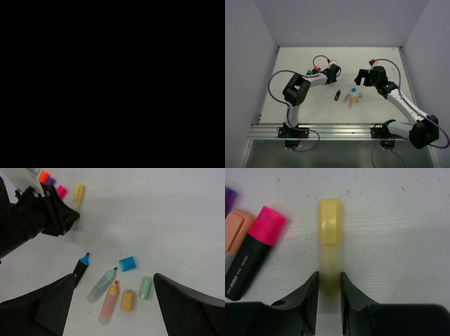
Distance from the peach cap seen at (x=236, y=227) to the surface at (x=231, y=241)? A rough figure will do. Write numbers in words. Fourteen millimetres
what depth is the pink cap seen at (x=267, y=230) at
A rough figure will do. Write numbers in words. One hundred thirty-four millimetres
the peach cap seen at (x=236, y=227) further than 100 millimetres from cam Yes
Tell me the distance from the viewpoint to the pastel yellow pen seen at (x=329, y=255). A rough figure will do. Write numbers in words. One hundred forty-one millimetres
Is the surface at (x=430, y=290) set back farther from the camera than the surface at (x=311, y=329)? Yes
Along the viewing direction, how far away is the surface at (x=443, y=287)? A rough figure will do. Write numbers in words. One hundred fifty-two millimetres
How far off is the surface at (x=443, y=287) from the pink cap seen at (x=267, y=230)? A rough figure will do. Write numbers in words. One hundred ninety-eight millimetres
